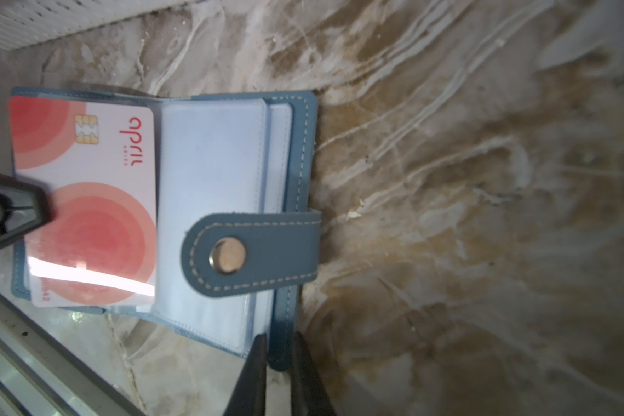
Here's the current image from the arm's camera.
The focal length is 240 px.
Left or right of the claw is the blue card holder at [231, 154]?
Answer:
left
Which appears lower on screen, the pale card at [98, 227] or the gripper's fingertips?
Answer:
the gripper's fingertips
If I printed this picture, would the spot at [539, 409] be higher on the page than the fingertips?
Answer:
no
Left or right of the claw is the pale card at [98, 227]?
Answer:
left
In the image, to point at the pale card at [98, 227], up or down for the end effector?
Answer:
up
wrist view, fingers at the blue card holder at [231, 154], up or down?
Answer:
up
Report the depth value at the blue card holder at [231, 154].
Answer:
about 3.7 in
